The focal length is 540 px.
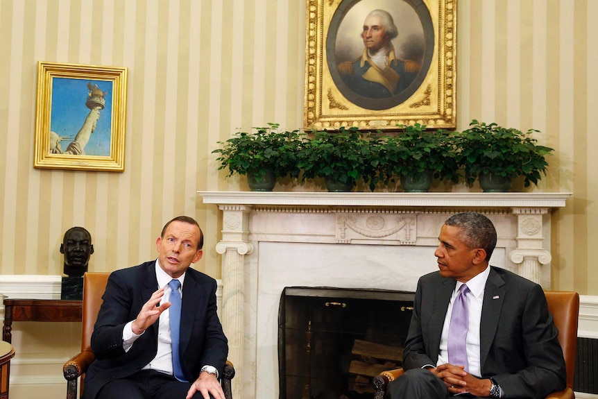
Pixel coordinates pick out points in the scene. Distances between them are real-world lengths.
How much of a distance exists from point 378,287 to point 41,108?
3.17m

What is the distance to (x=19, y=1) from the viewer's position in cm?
470

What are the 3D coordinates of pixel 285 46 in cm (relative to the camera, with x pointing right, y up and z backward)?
(-12, 131, -466)

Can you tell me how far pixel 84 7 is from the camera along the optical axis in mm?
4734

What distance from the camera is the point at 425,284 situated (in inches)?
112

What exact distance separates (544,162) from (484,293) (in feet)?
5.38

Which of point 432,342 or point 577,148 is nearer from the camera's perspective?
point 432,342

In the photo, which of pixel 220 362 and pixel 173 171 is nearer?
pixel 220 362

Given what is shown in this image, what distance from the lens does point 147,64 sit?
15.5ft

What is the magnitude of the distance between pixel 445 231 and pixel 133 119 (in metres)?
3.07

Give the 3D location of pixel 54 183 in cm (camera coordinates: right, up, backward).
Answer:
(-209, 14, -464)

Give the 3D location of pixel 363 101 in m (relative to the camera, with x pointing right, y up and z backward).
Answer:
(0.53, 0.80, -4.47)

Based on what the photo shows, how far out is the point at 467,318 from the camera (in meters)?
2.65

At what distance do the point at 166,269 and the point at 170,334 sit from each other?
322 mm

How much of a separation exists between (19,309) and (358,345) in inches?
102

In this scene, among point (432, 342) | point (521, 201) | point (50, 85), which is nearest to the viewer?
point (432, 342)

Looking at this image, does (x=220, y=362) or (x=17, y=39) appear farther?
(x=17, y=39)

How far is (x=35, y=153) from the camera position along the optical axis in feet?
15.0

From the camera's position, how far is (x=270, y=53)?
4664mm

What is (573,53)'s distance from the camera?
4.16m

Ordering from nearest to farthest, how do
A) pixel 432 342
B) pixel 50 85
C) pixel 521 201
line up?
pixel 432 342
pixel 521 201
pixel 50 85

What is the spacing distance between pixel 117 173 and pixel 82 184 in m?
0.31

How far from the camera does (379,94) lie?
445cm
